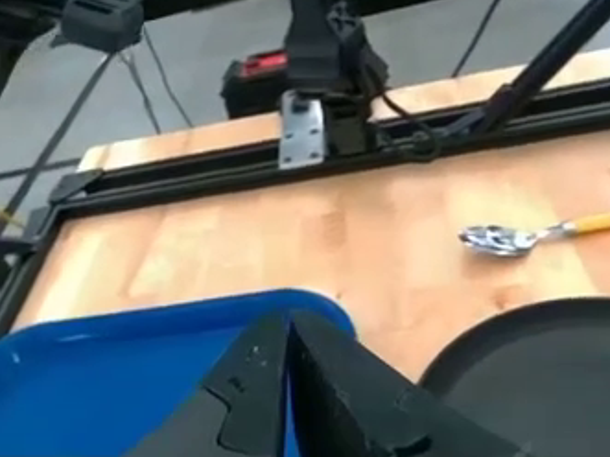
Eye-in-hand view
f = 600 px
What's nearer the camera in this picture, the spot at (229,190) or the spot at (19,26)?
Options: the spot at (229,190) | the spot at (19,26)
the spot at (19,26)

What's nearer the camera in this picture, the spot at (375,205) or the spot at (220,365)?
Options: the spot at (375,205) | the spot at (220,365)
the spot at (220,365)

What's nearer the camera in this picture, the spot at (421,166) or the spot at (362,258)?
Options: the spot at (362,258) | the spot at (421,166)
the spot at (362,258)

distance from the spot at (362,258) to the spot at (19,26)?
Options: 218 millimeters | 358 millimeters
358 millimeters

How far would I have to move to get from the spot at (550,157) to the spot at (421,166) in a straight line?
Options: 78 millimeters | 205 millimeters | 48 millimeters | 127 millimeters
127 millimeters

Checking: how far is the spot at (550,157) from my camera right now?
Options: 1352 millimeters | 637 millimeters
637 millimeters

